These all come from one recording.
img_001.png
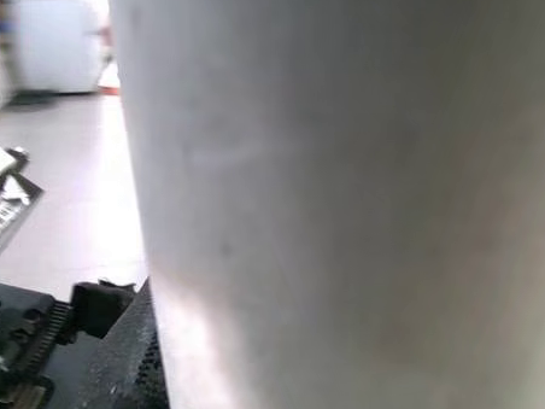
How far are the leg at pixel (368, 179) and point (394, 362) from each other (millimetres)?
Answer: 24 mm
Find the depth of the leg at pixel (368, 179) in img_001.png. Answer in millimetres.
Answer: 47 mm
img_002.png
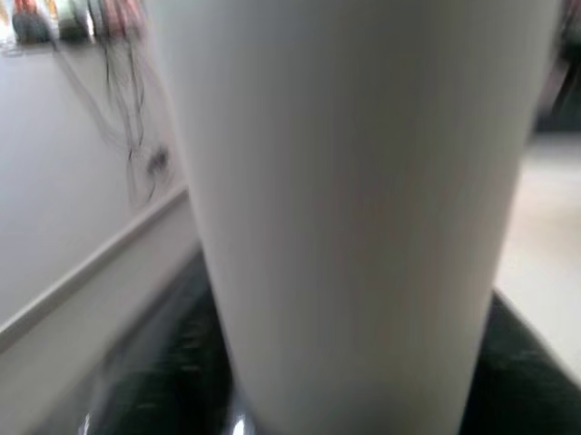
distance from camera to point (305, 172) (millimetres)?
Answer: 49 mm
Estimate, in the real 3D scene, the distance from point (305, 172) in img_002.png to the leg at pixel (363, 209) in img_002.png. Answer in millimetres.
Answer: 9 mm
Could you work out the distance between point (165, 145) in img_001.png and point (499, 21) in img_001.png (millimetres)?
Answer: 35 mm
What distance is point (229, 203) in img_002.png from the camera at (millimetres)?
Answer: 57 mm
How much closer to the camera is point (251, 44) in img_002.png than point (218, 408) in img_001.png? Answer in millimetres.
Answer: 22 mm
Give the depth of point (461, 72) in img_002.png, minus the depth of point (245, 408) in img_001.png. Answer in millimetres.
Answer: -21 mm
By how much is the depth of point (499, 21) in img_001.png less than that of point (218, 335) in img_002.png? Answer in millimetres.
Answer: 27 mm
